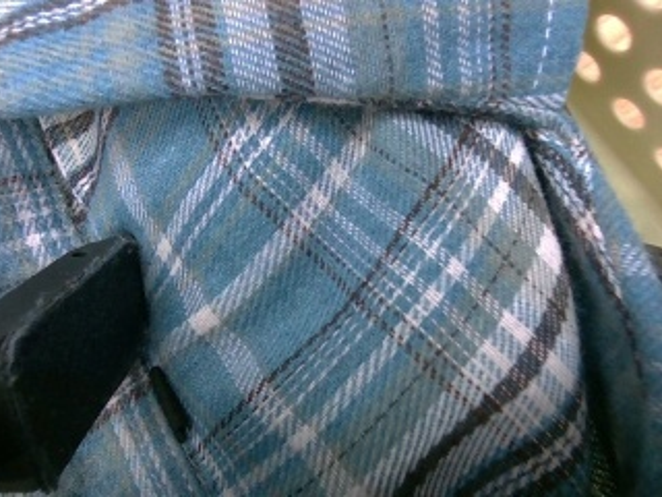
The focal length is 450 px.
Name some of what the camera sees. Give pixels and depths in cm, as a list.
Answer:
- plaid cloth (344, 257): 7.4 cm

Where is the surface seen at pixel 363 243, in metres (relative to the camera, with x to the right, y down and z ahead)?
(0.005, -0.001, 0.073)

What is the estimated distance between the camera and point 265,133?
0.257 feet

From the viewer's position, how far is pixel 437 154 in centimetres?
7.1

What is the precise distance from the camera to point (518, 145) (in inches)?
2.80

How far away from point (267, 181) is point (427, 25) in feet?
0.114

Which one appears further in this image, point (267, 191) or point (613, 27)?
point (613, 27)

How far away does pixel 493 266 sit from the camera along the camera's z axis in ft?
0.227

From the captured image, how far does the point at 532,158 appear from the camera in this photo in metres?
0.072

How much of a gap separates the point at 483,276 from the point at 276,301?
0.034m

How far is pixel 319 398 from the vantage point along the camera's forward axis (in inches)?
2.94

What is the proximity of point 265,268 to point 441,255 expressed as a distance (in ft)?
0.098

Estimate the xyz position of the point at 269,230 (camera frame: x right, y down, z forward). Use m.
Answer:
(-0.011, -0.003, 0.078)

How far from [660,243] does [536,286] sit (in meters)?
0.082

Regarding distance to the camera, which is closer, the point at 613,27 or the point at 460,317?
the point at 460,317

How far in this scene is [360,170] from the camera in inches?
2.92

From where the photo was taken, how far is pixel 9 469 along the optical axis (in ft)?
0.203
